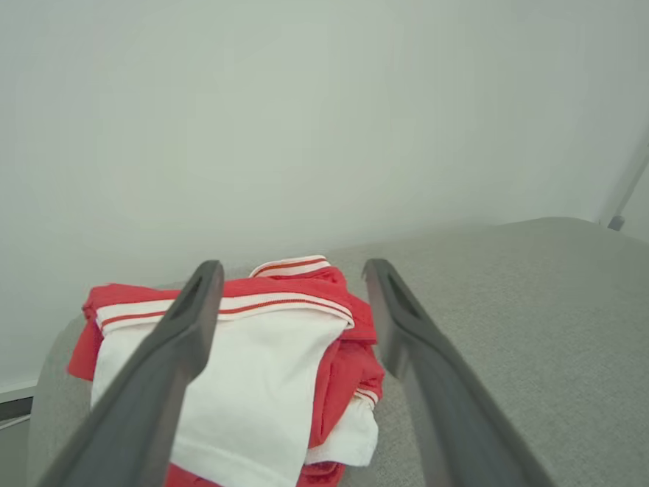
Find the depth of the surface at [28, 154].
38.3 centimetres
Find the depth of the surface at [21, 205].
40.8 centimetres
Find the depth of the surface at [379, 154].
66.2 centimetres
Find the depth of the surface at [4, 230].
41.1 centimetres
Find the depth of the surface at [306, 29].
47.7 centimetres
